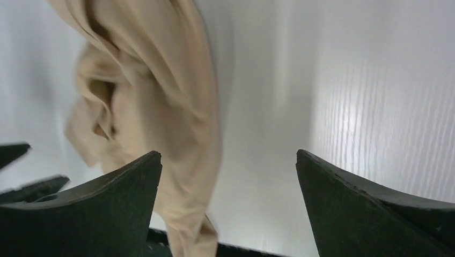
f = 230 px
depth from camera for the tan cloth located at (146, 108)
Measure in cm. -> 19.7
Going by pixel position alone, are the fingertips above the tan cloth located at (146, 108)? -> no
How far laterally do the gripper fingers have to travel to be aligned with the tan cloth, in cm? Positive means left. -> 7.1
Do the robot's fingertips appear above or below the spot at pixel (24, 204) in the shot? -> above
